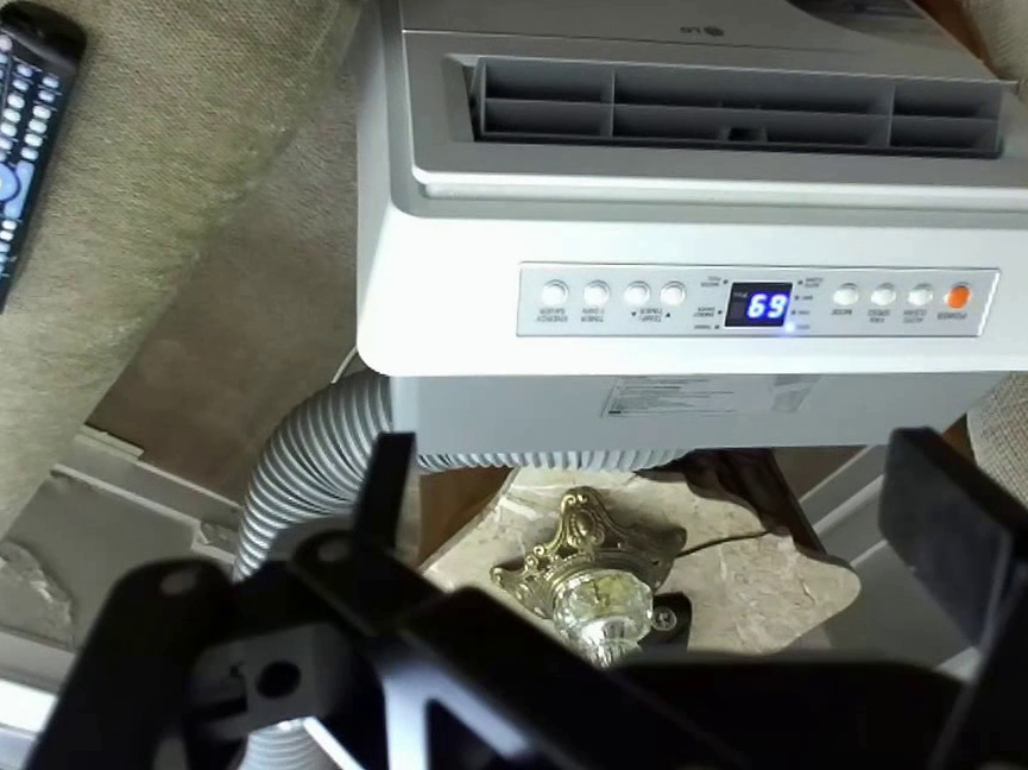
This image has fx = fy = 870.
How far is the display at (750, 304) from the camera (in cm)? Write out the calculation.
True size ≈ 3.9 cm
Edges: (729, 304), (788, 304)
Size in pixels = 788 - 729 = 59 px
Depth = focal length × true size / size in pixels = 870 × 3.9 / 59 = 57.5 cm
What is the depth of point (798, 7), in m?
0.701
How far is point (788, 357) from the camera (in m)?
0.564
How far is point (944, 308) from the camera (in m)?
0.564
